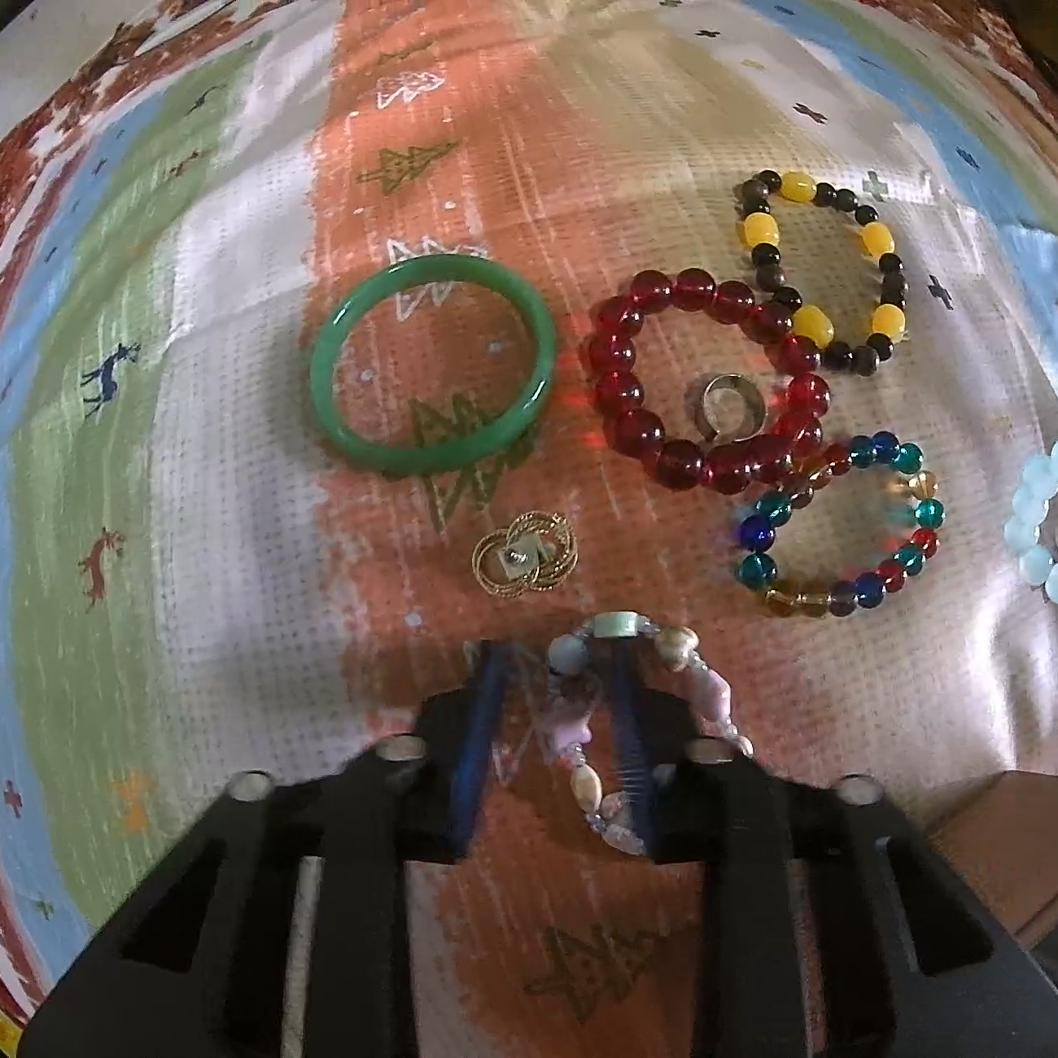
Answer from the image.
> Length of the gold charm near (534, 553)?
0.026 m
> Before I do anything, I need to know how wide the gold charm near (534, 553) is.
0.018 m
